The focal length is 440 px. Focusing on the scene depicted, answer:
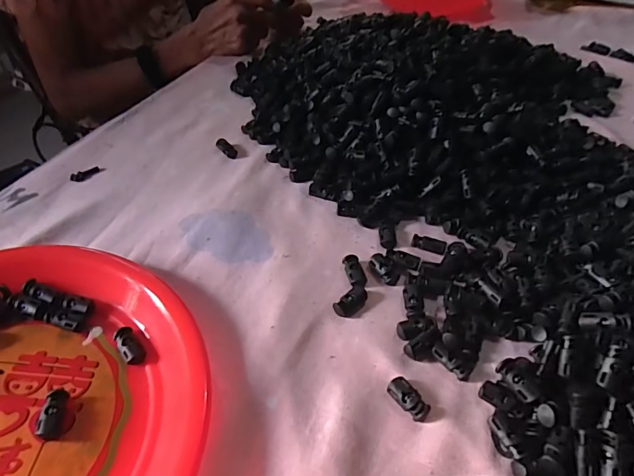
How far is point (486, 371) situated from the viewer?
305 millimetres

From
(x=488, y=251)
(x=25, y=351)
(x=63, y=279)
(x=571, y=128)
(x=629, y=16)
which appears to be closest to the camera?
(x=25, y=351)

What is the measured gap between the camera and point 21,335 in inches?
11.32

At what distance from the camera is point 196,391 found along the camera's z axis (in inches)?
10.03

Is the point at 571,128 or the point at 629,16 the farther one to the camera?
the point at 629,16

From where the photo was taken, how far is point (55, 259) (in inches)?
12.34

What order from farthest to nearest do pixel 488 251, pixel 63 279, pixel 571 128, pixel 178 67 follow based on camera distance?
1. pixel 178 67
2. pixel 571 128
3. pixel 488 251
4. pixel 63 279

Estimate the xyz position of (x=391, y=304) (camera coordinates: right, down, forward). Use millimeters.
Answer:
(55, 50, 336)

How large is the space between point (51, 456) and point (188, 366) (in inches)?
3.51

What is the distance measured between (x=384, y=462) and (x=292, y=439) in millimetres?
55

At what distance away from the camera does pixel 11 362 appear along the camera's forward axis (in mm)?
272

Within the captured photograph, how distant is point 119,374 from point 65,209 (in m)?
0.184

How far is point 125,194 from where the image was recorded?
1.332 feet

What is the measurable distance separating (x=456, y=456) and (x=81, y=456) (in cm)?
21.9

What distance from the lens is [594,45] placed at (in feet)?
2.113

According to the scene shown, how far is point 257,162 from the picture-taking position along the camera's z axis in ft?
1.471

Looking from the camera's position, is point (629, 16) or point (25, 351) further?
point (629, 16)

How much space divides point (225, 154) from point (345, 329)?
23.1cm

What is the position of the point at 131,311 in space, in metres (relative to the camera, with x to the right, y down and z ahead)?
(-0.134, 0.053, 0.305)

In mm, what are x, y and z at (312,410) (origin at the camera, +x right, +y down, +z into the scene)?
(-3, 107, 273)

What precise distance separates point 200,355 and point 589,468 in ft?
0.747

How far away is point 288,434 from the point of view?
0.854 ft
